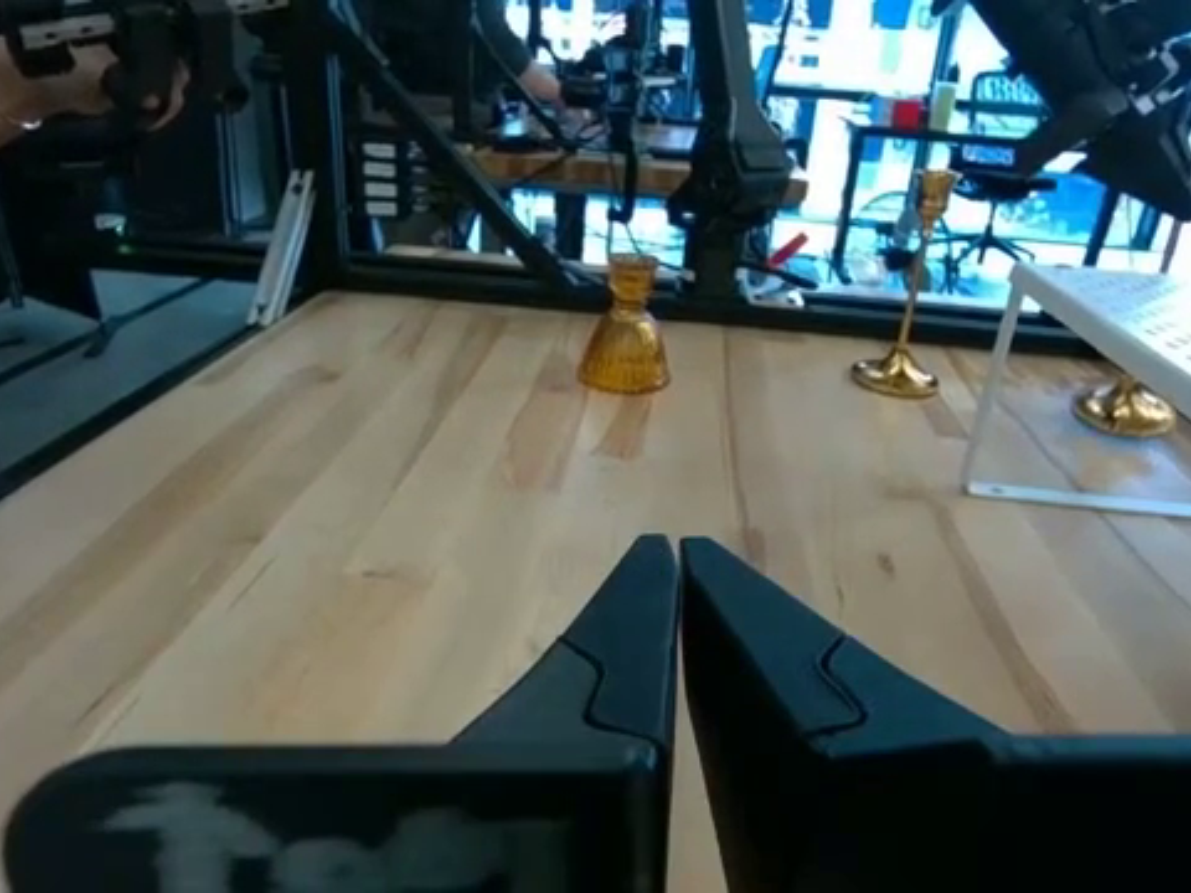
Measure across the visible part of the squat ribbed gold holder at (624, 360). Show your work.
Real span ≈ 9.7 cm
Edge pixels: (624, 256), (624, 393)
Span in pixels = 393 - 256 = 137 px
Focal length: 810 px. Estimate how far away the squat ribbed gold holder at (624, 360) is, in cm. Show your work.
Distance = focal length × real span / span in pixels = 810 × 9.7 / 137 = 57.4 cm
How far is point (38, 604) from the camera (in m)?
0.338
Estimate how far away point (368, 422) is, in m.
0.514
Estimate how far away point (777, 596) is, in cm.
8.5
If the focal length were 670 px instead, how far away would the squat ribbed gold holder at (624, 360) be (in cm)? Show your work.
Distance = focal length × real span / span in pixels = 670 × 9.7 / 137 = 47.4 cm
